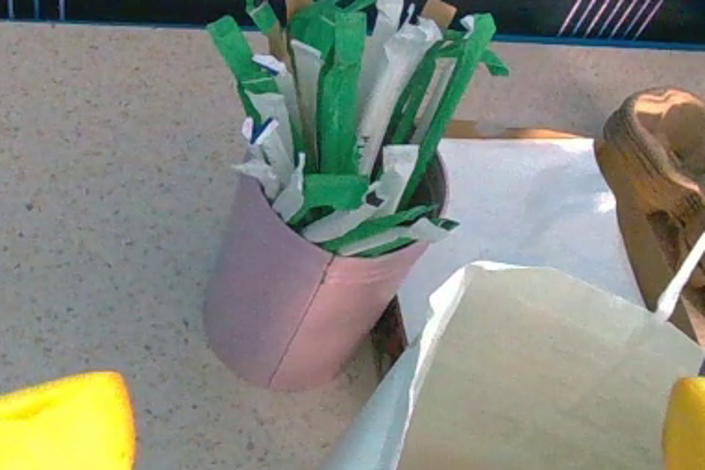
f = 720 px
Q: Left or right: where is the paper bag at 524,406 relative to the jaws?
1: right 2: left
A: 1: right
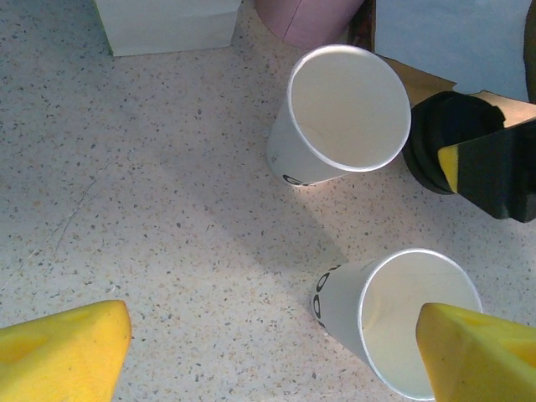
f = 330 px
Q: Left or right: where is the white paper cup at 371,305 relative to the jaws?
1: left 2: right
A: 2: right
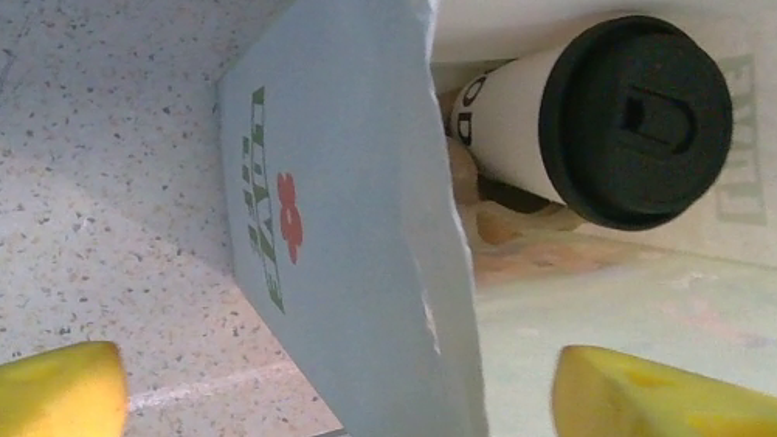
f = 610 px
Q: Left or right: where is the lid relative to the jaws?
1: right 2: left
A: 1: right
